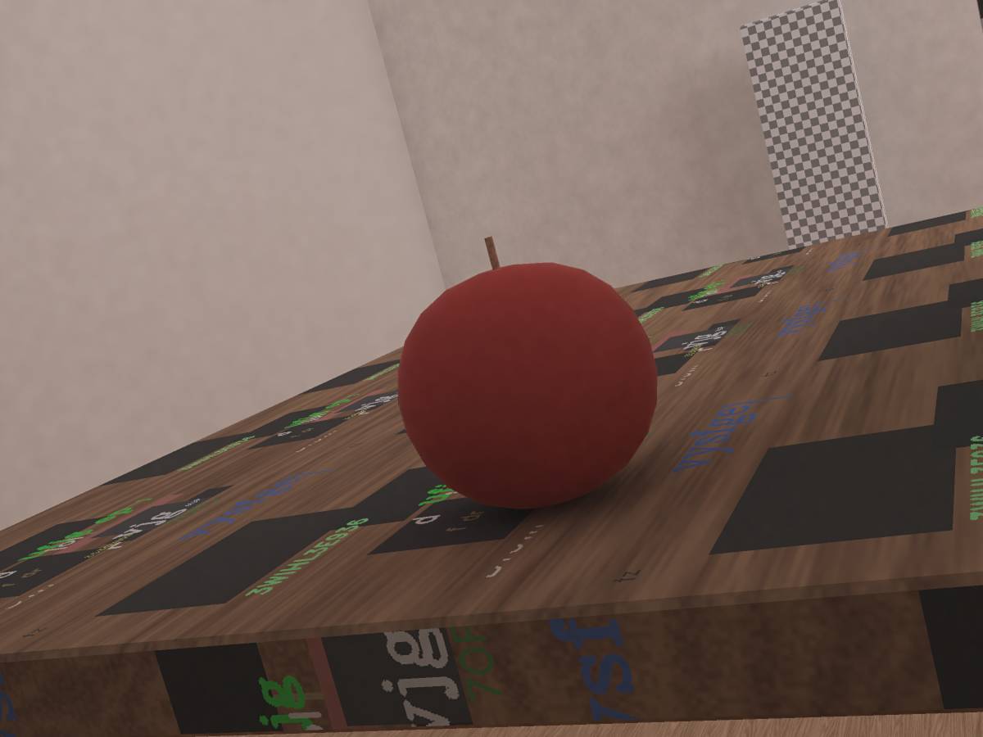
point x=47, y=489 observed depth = 2.99 m.
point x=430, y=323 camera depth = 0.32 m.
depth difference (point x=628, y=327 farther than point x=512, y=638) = 0.06 m.
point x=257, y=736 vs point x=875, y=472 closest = Point x=875, y=472.
